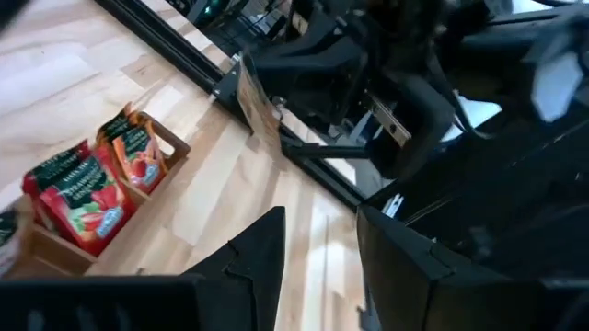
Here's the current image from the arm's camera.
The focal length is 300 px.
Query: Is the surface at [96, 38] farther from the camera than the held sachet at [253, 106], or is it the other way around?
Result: Probably the surface at [96, 38].
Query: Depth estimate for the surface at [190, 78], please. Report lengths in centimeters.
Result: Approximately 54.9cm.
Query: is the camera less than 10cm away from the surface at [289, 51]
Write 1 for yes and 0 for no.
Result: 0
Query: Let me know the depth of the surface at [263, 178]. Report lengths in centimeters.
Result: I'd say 53.1cm.
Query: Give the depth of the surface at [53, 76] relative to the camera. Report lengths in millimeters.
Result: Looks like 355mm.
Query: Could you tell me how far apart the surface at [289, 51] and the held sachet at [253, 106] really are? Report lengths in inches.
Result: It comes to 1.9in.
